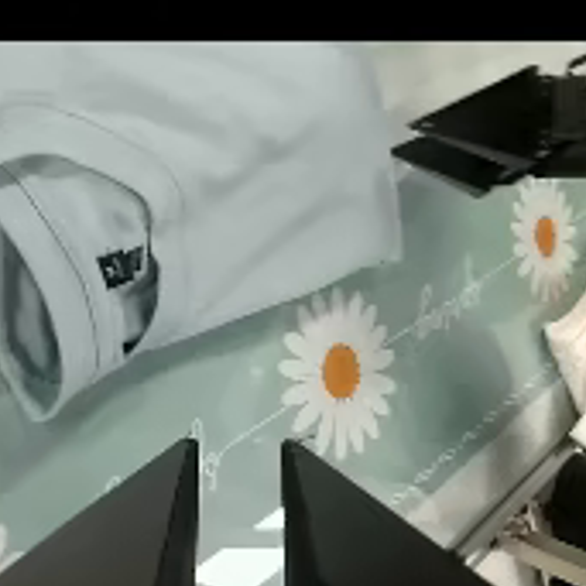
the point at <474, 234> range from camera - 70.5 centimeters
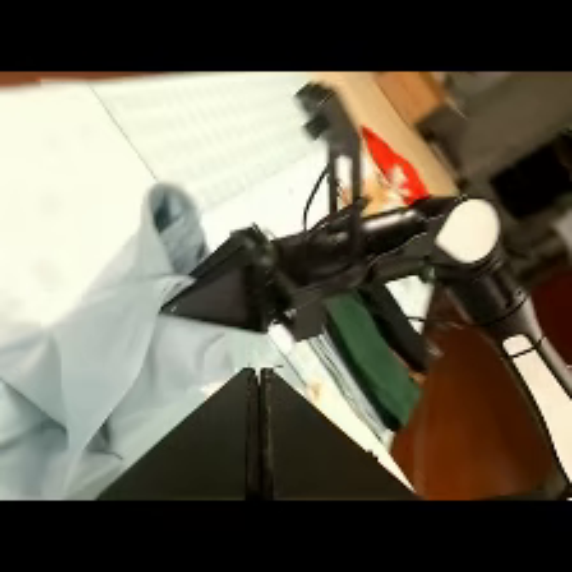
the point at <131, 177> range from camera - 93.0 centimeters
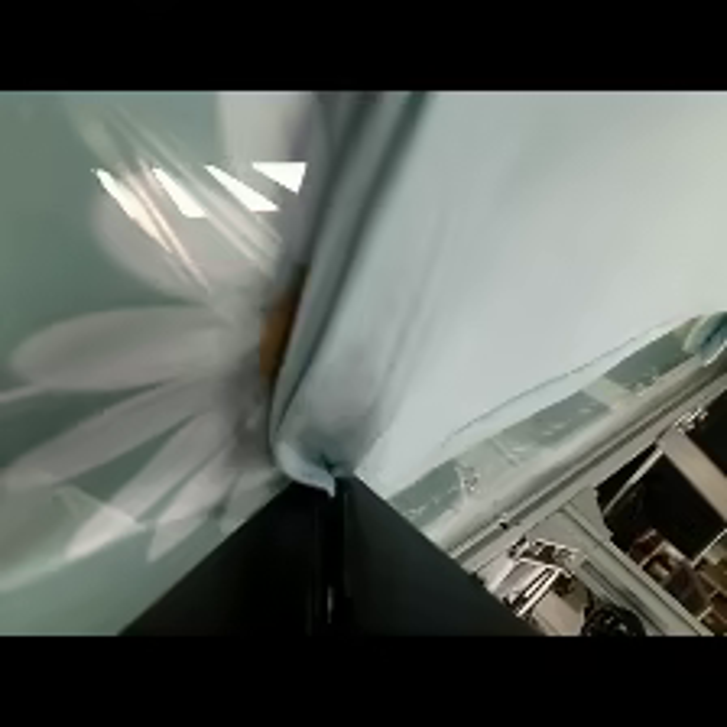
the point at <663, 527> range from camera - 63.3 centimeters
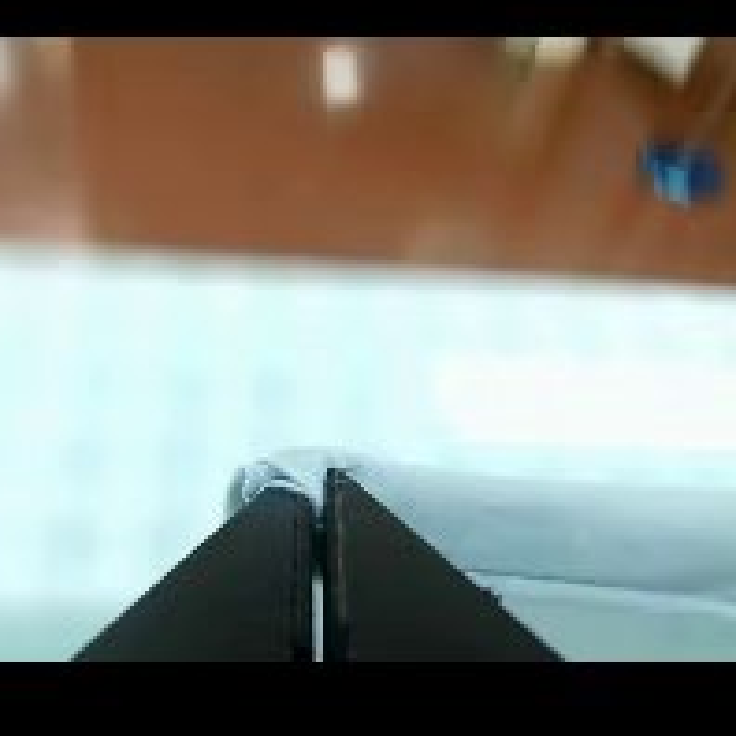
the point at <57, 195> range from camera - 89.4 centimeters
